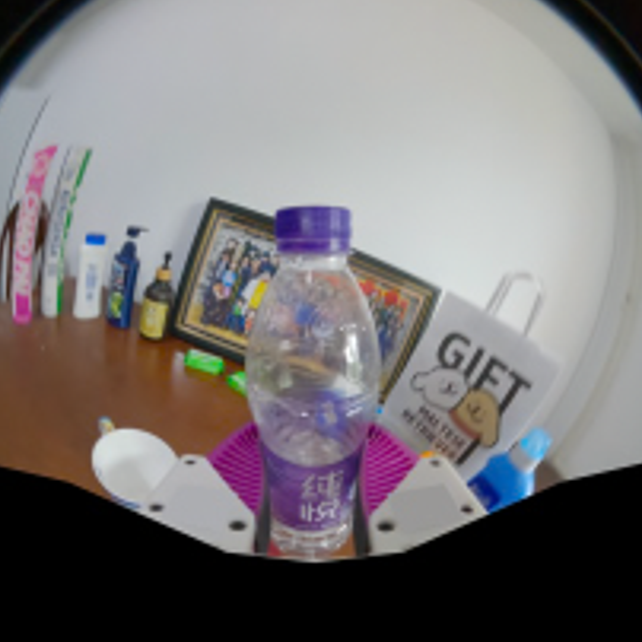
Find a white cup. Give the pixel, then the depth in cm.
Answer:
(128, 459), 19.4 cm

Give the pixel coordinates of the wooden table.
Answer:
(39, 386)

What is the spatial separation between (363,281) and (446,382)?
11.96 inches

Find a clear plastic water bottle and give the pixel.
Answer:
(313, 370)

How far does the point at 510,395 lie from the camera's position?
1.323ft

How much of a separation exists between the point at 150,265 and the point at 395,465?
76.7 centimetres

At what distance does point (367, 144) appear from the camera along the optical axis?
0.596 meters

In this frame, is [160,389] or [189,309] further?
[189,309]

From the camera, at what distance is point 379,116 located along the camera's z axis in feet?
1.869

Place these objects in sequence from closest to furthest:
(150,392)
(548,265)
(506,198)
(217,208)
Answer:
(150,392), (217,208), (506,198), (548,265)

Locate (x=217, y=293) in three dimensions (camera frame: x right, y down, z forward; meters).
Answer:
(-0.241, -0.062, 0.615)

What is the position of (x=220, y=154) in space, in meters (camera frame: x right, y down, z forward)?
(-0.252, -0.418, 0.574)

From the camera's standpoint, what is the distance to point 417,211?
66.1 centimetres

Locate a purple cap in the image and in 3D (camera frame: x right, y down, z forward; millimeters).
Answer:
(313,230), at (-3, -31, 90)

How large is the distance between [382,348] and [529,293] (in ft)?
1.865

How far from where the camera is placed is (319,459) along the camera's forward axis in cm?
10.3

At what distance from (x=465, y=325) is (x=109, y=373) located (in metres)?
0.688

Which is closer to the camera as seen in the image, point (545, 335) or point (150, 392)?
point (150, 392)

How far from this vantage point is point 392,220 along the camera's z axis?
66.5 cm

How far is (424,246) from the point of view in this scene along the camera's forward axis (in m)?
0.691

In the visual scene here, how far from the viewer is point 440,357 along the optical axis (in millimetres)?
531
